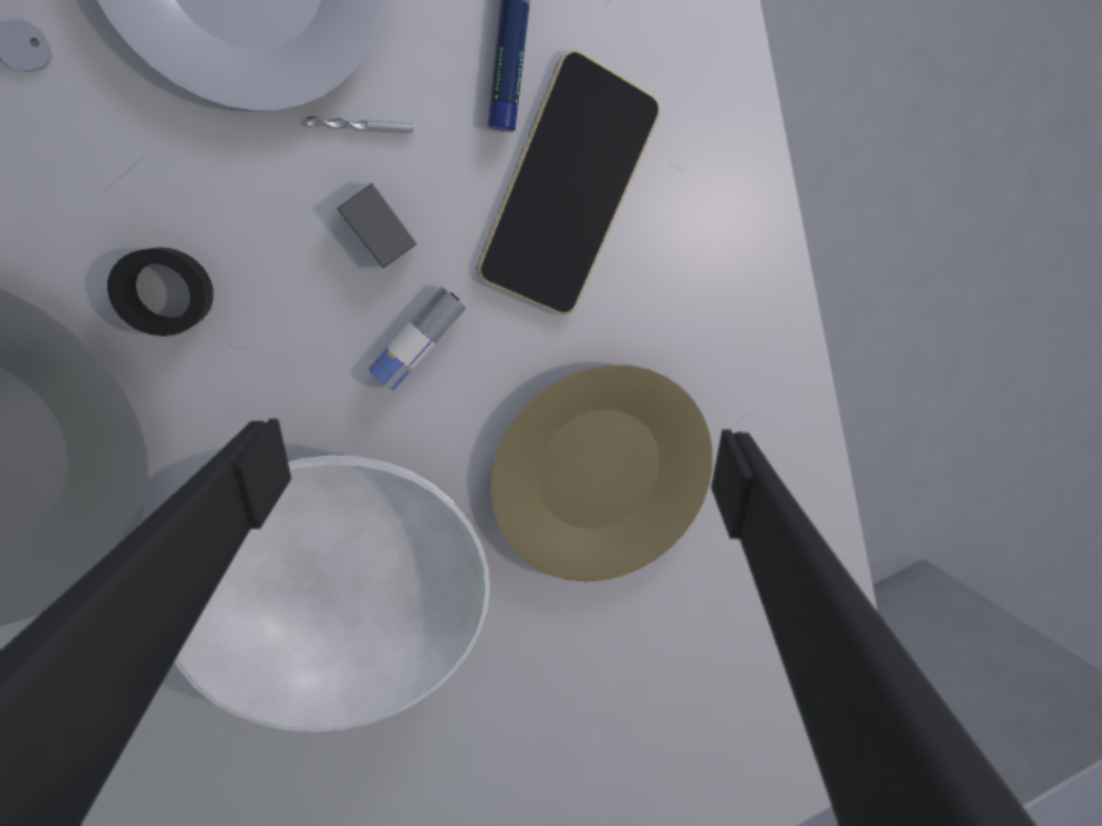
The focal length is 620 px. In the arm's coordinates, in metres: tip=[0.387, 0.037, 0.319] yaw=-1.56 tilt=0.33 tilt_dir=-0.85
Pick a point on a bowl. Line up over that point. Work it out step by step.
Bowl: pixel (342, 601)
Spot straight below the gripper: (427, 307)
Offset right in the image: about -0.067 m
Offset up in the image: about -0.209 m
Image right, in the arm's axes = (cos(yaw), sin(yaw)) = (cos(-1.56), sin(-1.56)) = (0.011, -1.000)
Image up, in the arm's axes = (-sin(yaw), cos(yaw)) = (1.000, 0.011)
Move = offset right * image right + offset up * image up = -0.067 * (0.011, -1.000) + (-0.209) * (1.000, 0.011) = (-0.210, 0.065) m
Goal = tip + move = (0.387, 0.037) + (-0.210, 0.065) = (0.177, 0.102) m
Distance to move = sqrt((-0.210)^2 + 0.065^2) = 0.220 m
Already lined up (within 0.02 m)? 0.220 >= 0.02, so no
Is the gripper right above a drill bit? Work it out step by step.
Drill bit: pixel (363, 124)
Spot straight below the gripper: (427, 307)
Offset right in the image: about -0.032 m
Offset up in the image: about 0.103 m
Image right, in the arm's axes = (cos(yaw), sin(yaw)) = (cos(-1.56), sin(-1.56)) = (0.011, -1.000)
Image up, in the arm's axes = (-sin(yaw), cos(yaw)) = (1.000, 0.011)
Move = offset right * image right + offset up * image up = -0.032 * (0.011, -1.000) + 0.103 * (1.000, 0.011) = (0.103, 0.033) m
Goal = tip + move = (0.387, 0.037) + (0.103, 0.033) = (0.490, 0.070) m
Distance to move = sqrt(0.103^2 + 0.033^2) = 0.108 m
Lined up (within 0.02 m)? 0.108 >= 0.02, so no
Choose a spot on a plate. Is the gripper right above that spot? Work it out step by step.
Plate: pixel (602, 473)
Spot straight below the gripper: (427, 307)
Offset right in the image: about 0.125 m
Offset up in the image: about -0.127 m
Image right, in the arm's axes = (cos(yaw), sin(yaw)) = (cos(-1.56), sin(-1.56)) = (0.011, -1.000)
Image up, in the arm's axes = (-sin(yaw), cos(yaw)) = (1.000, 0.011)
Move = offset right * image right + offset up * image up = 0.125 * (0.011, -1.000) + (-0.127) * (1.000, 0.011) = (-0.126, -0.126) m
Goal = tip + move = (0.387, 0.037) + (-0.126, -0.126) = (0.261, -0.089) m
Distance to move = sqrt((-0.126)^2 + (-0.126)^2) = 0.178 m
Lined up (within 0.02 m)? 0.178 >= 0.02, so no
